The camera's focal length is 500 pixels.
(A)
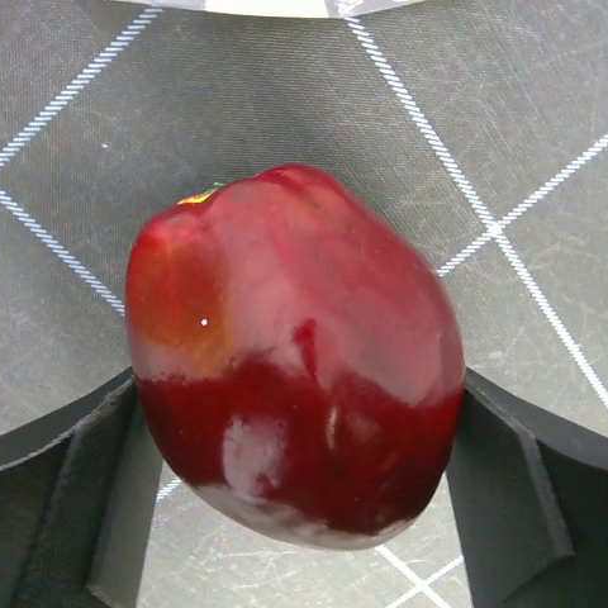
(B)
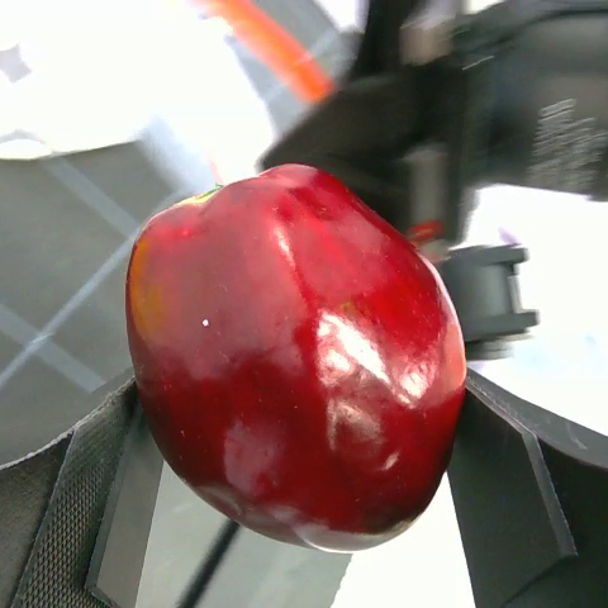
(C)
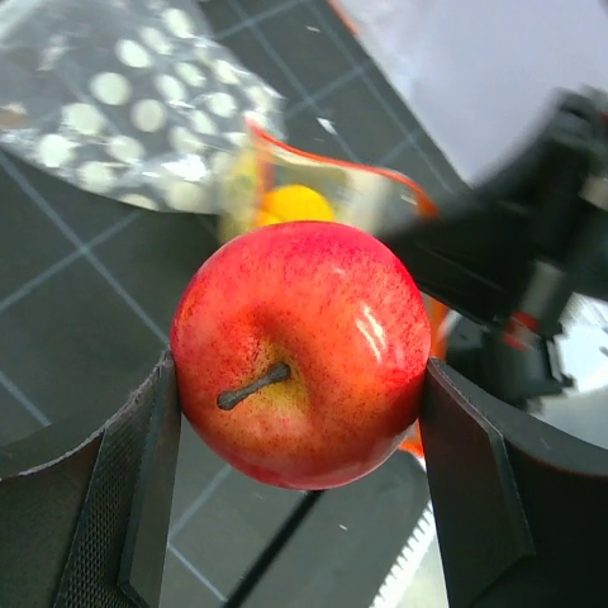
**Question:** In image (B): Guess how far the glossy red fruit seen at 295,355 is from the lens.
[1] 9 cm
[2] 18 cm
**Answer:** 1

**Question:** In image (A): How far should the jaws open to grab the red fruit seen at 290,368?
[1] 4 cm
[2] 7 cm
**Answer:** 2

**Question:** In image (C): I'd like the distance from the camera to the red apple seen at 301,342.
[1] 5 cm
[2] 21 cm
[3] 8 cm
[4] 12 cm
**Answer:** 4

